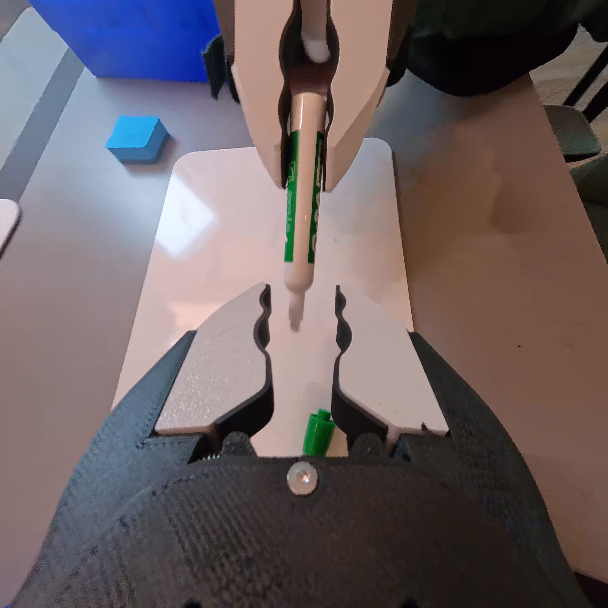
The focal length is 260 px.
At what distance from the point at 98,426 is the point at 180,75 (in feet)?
1.35

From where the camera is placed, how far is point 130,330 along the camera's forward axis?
0.22 m

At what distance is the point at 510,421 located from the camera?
0.551ft

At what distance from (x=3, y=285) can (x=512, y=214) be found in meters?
0.48

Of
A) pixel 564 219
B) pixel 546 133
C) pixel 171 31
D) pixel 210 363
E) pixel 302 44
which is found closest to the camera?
pixel 210 363

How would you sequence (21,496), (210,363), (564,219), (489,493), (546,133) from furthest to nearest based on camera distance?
(546,133), (564,219), (21,496), (210,363), (489,493)

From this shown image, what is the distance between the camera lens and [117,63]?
0.33 m

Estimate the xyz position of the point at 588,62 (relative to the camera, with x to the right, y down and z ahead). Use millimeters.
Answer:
(1461, -1242, 1312)

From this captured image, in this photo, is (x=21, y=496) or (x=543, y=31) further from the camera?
(x=543, y=31)

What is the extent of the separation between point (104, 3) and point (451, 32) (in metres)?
0.36

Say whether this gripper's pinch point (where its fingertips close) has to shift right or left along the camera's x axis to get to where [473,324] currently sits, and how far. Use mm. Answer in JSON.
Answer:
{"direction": "right", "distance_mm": 128}

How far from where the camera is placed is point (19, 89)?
1.209 feet

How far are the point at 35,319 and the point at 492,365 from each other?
383mm

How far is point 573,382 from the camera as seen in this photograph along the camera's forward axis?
0.565 ft

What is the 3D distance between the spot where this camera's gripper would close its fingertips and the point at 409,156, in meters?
0.20

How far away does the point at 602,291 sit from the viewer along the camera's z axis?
0.19m

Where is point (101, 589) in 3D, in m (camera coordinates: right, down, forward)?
(-0.030, 0.042, 0.038)

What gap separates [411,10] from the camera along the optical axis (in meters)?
0.11

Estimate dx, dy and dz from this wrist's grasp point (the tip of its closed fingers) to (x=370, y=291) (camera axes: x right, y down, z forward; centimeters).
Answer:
(5.5, -0.1, 6.4)

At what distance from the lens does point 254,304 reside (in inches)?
4.28

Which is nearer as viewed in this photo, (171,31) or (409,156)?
(409,156)

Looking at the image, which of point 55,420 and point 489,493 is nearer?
point 489,493

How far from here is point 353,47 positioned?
0.366 feet

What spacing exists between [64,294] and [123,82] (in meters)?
0.31

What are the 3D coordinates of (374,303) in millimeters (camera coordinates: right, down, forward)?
(30, 0, 110)

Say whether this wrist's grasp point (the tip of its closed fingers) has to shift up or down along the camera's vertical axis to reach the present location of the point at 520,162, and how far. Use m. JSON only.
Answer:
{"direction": "up", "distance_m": 0.122}

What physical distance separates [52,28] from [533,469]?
637 millimetres
